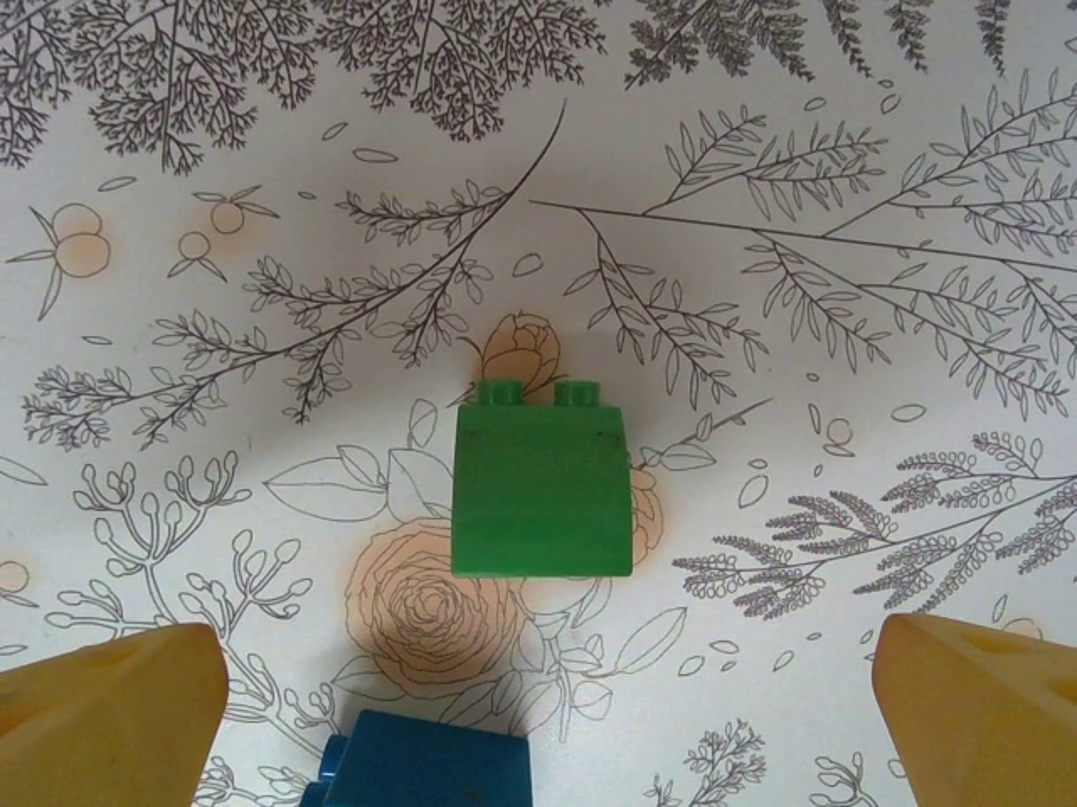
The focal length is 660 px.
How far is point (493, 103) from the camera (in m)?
0.138
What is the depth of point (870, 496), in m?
0.149
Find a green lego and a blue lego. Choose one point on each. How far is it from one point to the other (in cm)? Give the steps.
Green lego: at (542, 491), depth ≈ 11.6 cm
Blue lego: at (431, 765), depth ≈ 13.1 cm
Difference across the image ≈ 6.1 cm
Depth difference = 13.1 - 11.6 = 1.5 cm
Straight-line distance = √(difference across the image² + depth difference²) = √(6.1² + 1.5²) = 6.3 cm
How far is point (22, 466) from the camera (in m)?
0.137
